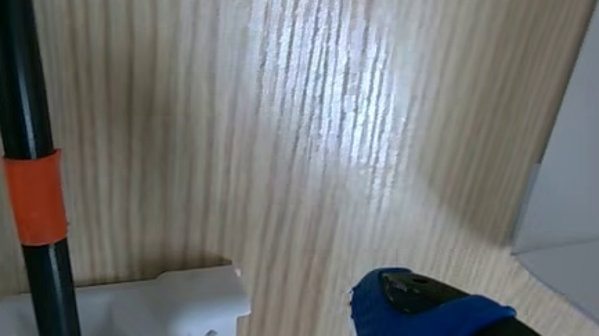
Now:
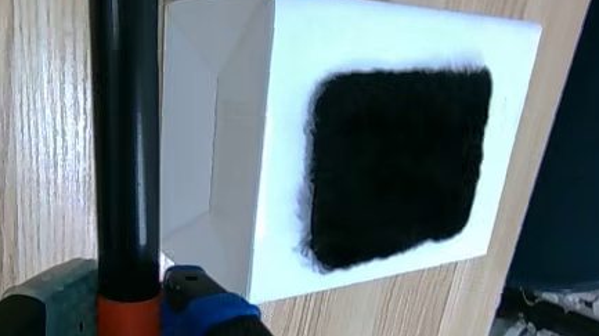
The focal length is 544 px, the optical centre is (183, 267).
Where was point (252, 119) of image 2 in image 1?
out of view
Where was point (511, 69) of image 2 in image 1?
out of view
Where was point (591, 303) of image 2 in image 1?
out of view
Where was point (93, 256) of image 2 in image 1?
[422, 261]
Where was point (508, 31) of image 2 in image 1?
out of view
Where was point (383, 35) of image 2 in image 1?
out of view
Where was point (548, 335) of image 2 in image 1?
out of view
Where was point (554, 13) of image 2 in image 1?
out of view
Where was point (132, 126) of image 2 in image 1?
moved
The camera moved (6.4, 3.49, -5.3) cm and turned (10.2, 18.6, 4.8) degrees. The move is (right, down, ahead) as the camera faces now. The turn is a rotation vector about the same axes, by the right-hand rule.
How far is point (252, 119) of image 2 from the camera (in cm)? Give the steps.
In image 1: out of view, so can't triangulate
Depth by eye ≈ 19.1 cm
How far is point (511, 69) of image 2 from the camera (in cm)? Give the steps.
In image 1: out of view, so can't triangulate
Depth by eye ≈ 23.7 cm
